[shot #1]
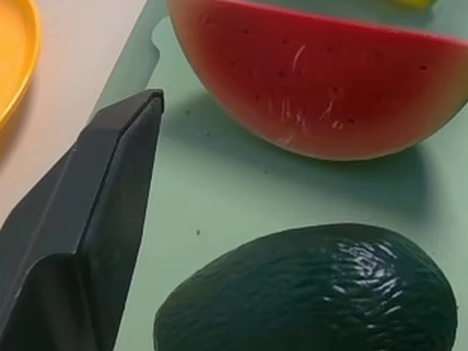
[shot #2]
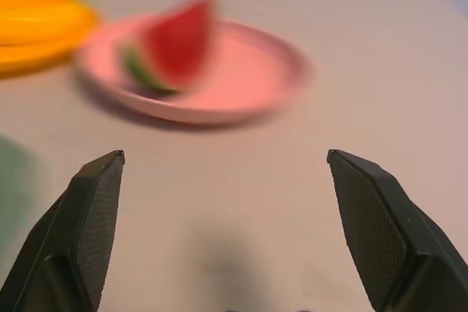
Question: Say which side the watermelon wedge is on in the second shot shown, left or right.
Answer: left

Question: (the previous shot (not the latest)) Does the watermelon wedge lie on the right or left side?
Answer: right

